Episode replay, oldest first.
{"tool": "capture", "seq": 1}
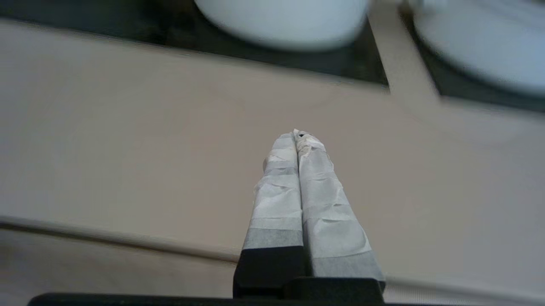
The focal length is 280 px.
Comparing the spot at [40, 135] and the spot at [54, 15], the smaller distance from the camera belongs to the spot at [40, 135].
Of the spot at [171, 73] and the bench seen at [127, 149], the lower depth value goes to the bench seen at [127, 149].
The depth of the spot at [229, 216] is 22 cm.
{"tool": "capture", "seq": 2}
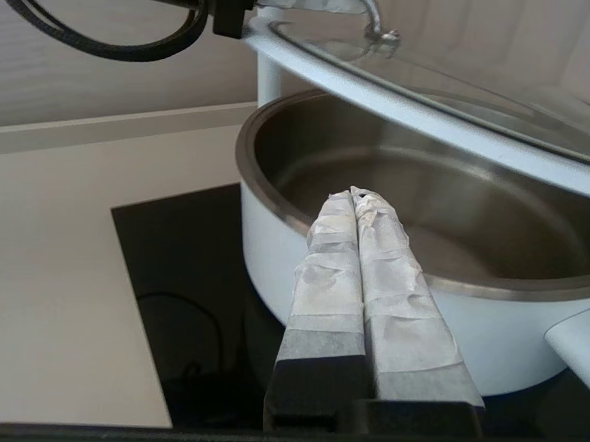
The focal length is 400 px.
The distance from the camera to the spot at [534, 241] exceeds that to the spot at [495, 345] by 15 cm.
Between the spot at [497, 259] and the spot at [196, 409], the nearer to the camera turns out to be the spot at [196, 409].
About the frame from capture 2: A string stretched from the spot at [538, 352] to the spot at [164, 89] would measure 57 cm.
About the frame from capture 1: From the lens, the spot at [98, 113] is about 26 cm away.
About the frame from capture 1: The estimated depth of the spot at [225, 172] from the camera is 24 cm.
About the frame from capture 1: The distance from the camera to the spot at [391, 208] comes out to 24 cm.
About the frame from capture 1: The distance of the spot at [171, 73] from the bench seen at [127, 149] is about 12 cm.
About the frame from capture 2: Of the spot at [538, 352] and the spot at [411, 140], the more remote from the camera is the spot at [411, 140].
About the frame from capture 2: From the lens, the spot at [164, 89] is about 60 cm away.
